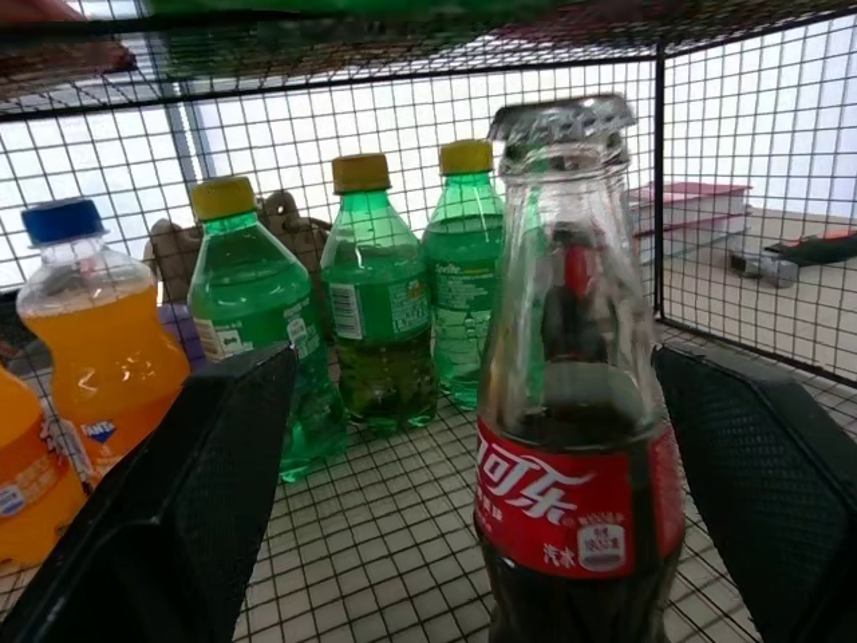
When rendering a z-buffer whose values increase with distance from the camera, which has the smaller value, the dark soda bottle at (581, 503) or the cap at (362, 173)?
the dark soda bottle
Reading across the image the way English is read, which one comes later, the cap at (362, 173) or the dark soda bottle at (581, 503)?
the dark soda bottle
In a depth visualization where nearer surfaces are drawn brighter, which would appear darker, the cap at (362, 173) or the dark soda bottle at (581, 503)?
the cap
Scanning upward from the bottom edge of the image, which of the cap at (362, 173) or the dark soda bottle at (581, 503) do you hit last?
the cap
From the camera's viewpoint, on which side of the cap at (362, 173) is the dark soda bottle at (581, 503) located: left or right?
right
